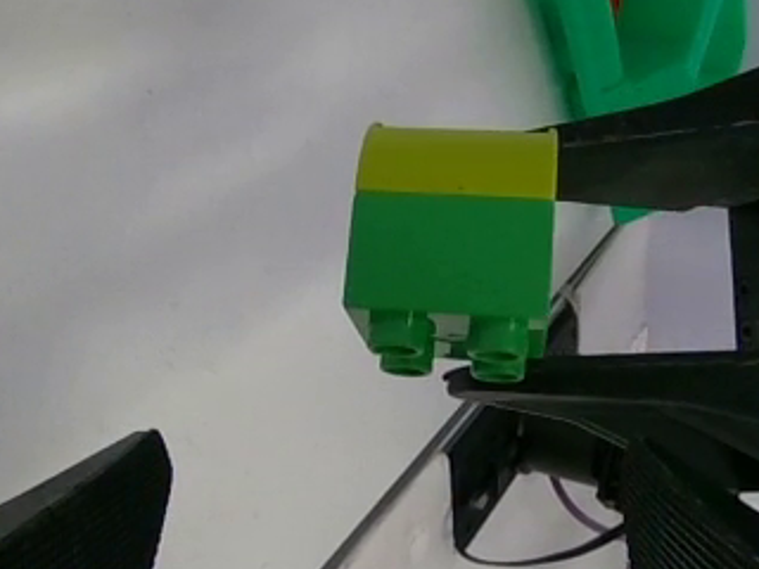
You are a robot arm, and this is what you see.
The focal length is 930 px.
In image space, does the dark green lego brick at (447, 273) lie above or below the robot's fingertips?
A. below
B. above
B
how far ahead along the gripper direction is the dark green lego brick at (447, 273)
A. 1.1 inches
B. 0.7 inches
B
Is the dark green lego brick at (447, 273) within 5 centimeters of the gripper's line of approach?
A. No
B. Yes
B
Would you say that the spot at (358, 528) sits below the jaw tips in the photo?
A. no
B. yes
B
